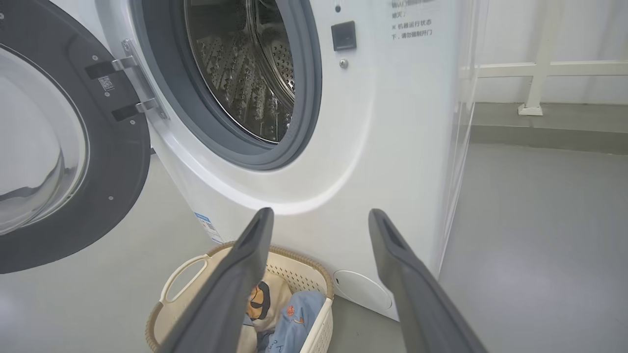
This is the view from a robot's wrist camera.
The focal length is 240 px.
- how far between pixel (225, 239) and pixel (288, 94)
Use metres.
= 0.449
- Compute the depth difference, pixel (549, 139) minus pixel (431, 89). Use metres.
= 0.579
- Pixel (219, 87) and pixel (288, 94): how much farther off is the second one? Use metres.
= 0.116
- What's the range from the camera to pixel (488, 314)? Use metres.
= 0.426
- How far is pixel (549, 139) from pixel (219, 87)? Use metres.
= 1.030
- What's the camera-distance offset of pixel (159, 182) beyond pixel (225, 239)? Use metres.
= 0.533
